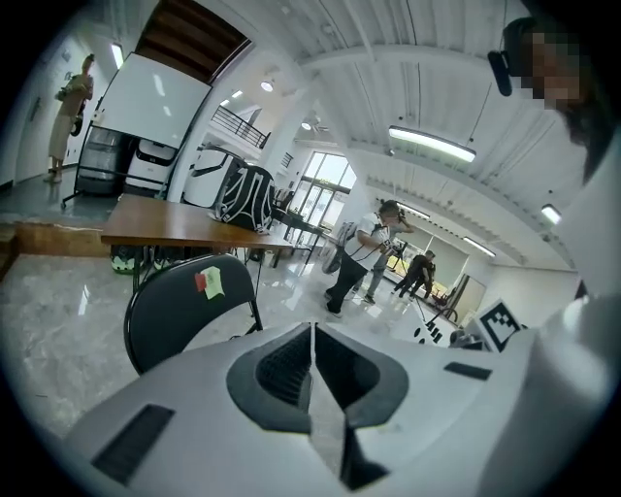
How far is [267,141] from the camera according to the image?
1695mm

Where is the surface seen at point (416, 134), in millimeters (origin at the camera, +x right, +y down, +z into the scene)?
(1299, -1451, 1321)

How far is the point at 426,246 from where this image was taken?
453.4 cm

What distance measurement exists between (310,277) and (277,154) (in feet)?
6.66

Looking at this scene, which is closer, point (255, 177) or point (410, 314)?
point (255, 177)

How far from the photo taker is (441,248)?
4.26m

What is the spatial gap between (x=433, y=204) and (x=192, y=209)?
16.456ft

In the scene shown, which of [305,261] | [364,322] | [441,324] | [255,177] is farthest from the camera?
[305,261]

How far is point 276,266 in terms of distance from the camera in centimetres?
232.7

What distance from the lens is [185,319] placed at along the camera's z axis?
254 millimetres

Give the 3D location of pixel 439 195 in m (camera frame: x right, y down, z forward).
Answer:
(3.121, -1.350, 2.851)

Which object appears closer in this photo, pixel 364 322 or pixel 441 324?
pixel 441 324

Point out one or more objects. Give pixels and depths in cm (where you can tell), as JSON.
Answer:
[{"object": "chair", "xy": [179, 302], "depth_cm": 24.4}, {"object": "backpack", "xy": [244, 195], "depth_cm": 81.8}, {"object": "desk", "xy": [170, 228]}]

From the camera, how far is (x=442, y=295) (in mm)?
4130

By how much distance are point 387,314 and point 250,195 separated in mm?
2809

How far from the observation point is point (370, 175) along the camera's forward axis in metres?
3.96

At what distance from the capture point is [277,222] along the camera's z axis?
8.211ft

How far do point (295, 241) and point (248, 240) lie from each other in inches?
80.26
